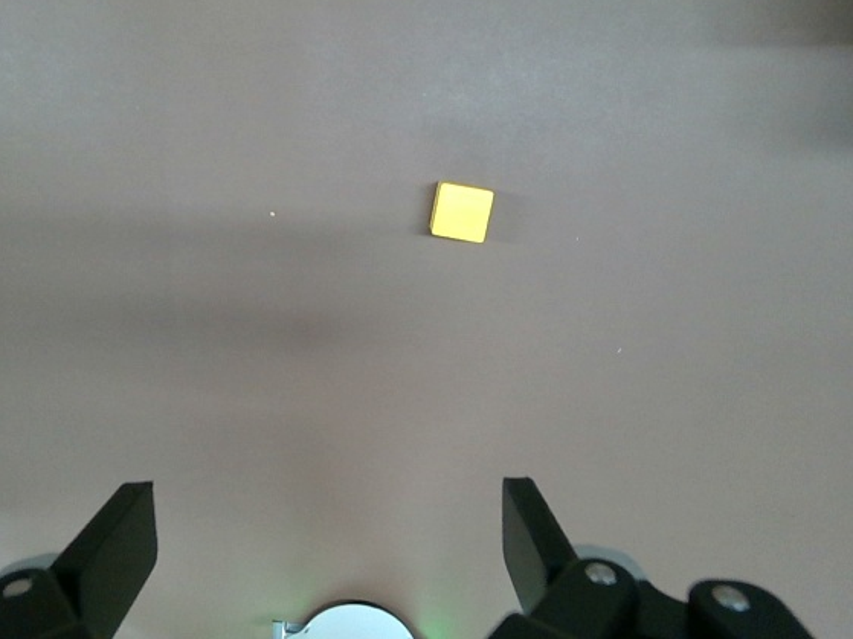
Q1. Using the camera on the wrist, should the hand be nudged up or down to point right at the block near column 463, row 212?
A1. Up, toward the block near column 463, row 212.

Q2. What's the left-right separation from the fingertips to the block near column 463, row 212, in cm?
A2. I'd say 10.2cm to the right.

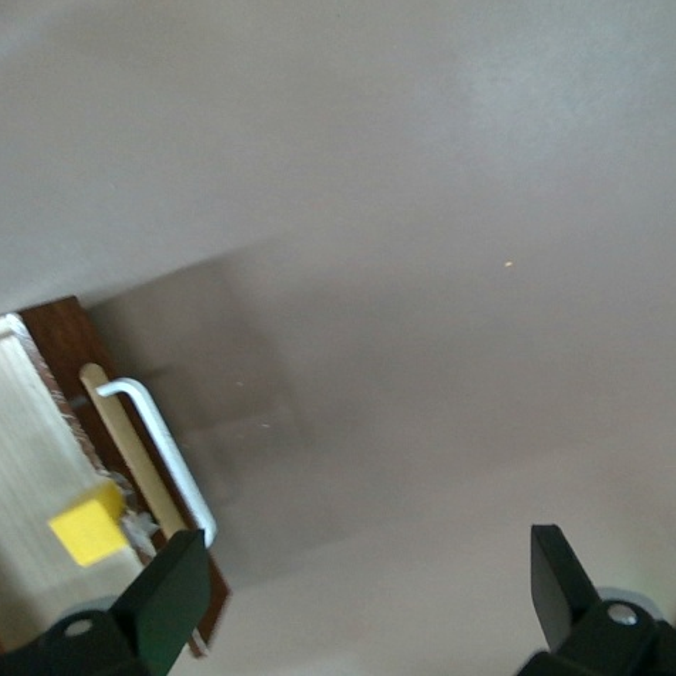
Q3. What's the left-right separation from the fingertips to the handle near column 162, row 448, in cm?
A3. I'd say 19.4cm to the left.

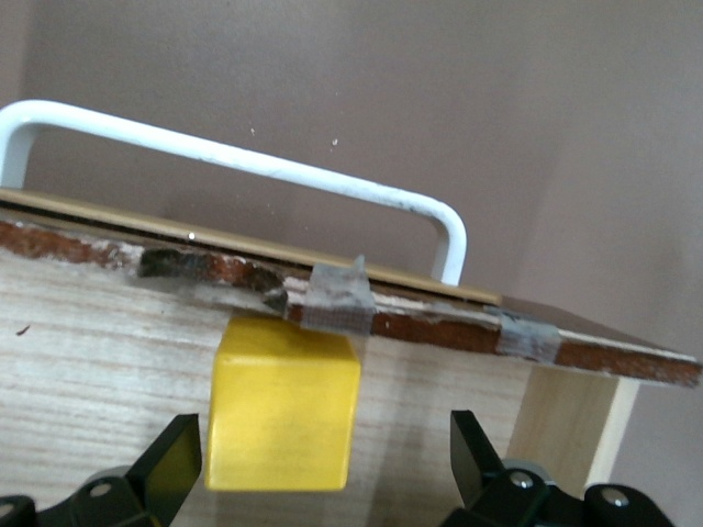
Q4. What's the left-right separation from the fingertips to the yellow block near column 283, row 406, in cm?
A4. I'd say 1.3cm to the left.

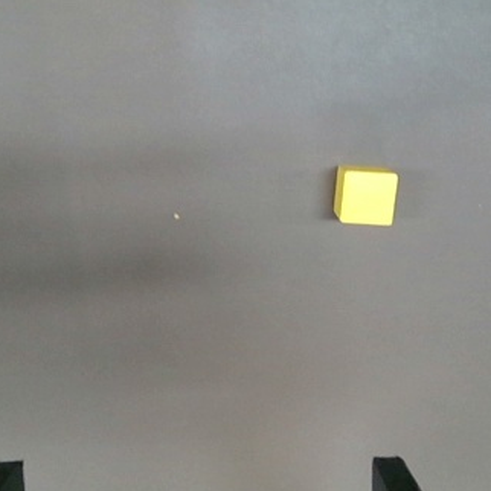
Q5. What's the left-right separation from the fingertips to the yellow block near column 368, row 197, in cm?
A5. I'd say 13.5cm to the right.

